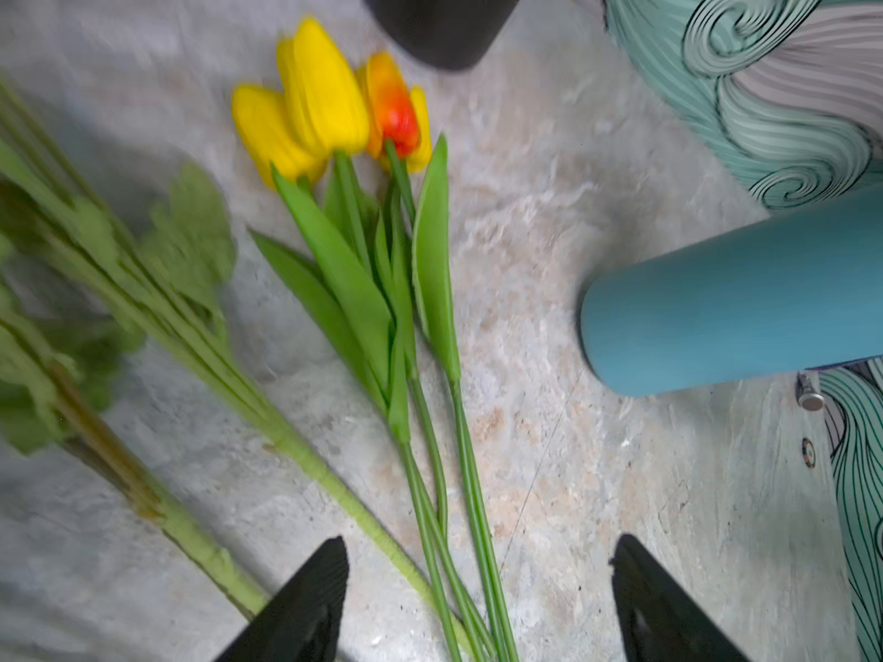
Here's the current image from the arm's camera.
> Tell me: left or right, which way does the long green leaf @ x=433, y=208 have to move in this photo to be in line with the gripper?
right
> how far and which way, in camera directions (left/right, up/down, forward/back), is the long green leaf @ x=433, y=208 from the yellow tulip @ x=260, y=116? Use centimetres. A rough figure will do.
right: 8, then down: 3, then forward: 2
